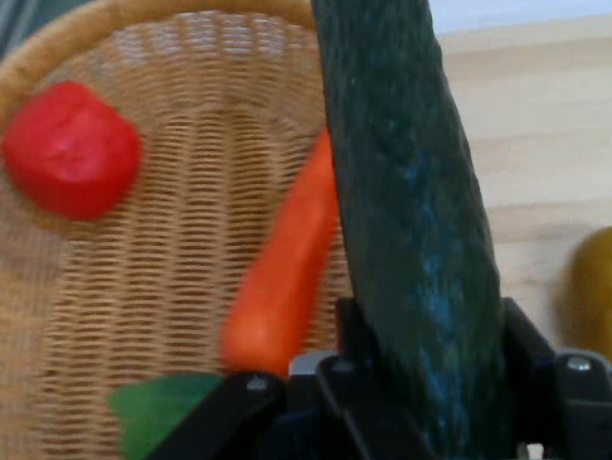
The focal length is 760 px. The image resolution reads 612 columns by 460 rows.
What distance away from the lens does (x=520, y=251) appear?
0.42 m

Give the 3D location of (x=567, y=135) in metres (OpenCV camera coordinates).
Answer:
(0.154, -0.056, 0.456)

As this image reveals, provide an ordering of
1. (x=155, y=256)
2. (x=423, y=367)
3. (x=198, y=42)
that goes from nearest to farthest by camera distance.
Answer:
(x=423, y=367)
(x=155, y=256)
(x=198, y=42)

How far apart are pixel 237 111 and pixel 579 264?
233 mm

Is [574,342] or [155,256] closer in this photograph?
[574,342]

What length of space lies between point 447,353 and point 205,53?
38.4 cm

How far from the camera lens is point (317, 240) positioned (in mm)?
406

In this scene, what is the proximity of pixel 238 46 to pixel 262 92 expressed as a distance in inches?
1.31

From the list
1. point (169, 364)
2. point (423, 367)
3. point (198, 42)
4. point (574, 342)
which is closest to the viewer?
point (423, 367)

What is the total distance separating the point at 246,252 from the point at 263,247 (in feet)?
0.12

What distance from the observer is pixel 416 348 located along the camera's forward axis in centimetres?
14.8

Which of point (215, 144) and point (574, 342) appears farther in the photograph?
point (215, 144)

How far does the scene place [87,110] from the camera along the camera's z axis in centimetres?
43.1

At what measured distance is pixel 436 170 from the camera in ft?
0.51

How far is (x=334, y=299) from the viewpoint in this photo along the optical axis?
16.30 inches

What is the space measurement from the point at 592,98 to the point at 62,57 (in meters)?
0.32

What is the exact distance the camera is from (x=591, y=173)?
0.44 m

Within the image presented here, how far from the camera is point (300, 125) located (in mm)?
477

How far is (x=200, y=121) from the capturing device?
49.4 centimetres

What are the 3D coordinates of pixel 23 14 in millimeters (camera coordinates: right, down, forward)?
(-257, -196, 687)

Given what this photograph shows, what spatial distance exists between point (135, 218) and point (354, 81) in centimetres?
32.4

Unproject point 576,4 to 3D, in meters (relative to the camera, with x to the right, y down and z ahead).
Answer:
(0.181, -0.151, 0.515)

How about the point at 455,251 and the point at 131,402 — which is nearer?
the point at 455,251
